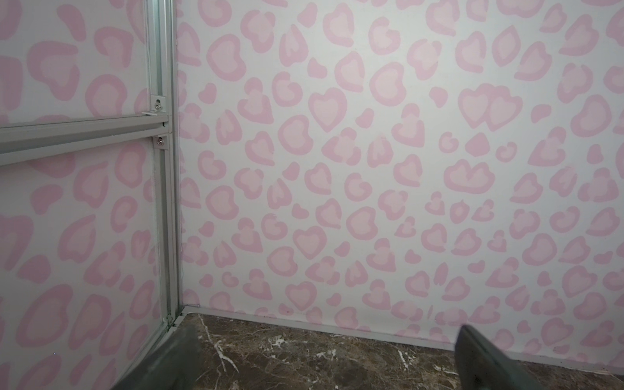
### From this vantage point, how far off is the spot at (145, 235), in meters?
0.526 meters

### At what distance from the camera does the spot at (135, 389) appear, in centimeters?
6.9 centimeters

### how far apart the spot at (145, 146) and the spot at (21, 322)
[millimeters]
277 millimeters

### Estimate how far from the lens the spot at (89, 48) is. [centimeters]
35.7 centimeters

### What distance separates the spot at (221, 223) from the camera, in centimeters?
57.9 centimeters

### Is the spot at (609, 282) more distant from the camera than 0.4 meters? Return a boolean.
true

